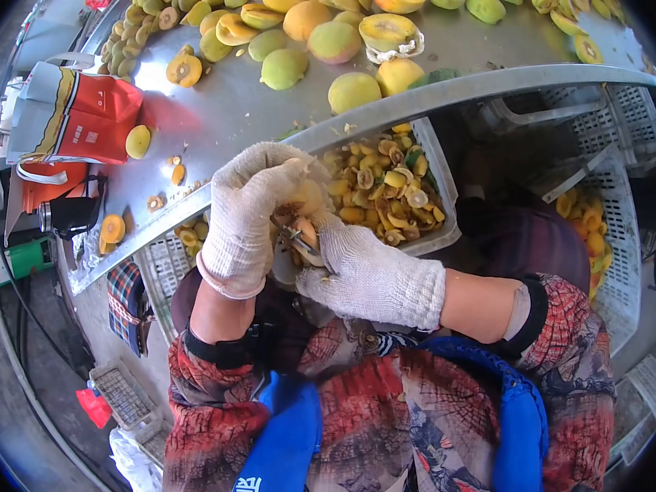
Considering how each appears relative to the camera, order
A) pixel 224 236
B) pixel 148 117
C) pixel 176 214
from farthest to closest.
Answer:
pixel 148 117 → pixel 176 214 → pixel 224 236

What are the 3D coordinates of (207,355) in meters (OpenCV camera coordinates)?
(-0.110, 0.102, 0.196)

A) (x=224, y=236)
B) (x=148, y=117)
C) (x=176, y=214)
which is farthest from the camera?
(x=148, y=117)

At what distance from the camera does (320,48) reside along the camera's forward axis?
226 millimetres

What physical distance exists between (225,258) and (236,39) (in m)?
0.312

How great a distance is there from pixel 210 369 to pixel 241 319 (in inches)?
2.34

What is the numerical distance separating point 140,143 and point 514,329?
586 mm

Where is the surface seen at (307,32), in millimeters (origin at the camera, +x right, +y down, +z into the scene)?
(-24, -275, 235)

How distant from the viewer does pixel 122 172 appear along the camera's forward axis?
39.2 cm

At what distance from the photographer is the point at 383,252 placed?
18.7 centimetres

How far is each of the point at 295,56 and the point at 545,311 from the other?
0.372 meters

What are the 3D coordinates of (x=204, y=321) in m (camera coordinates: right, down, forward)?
(-0.105, 0.065, 0.188)

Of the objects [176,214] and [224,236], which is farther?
[176,214]

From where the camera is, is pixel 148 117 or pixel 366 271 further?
pixel 148 117

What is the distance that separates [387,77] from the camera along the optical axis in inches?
8.82

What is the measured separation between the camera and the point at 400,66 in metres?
0.214

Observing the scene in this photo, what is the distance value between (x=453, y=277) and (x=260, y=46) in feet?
1.182

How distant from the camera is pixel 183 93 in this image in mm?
325

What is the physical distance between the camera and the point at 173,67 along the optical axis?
26.8cm

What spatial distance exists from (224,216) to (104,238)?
459mm

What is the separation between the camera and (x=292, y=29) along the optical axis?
0.786 ft

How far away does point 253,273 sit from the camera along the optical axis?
0.579 ft
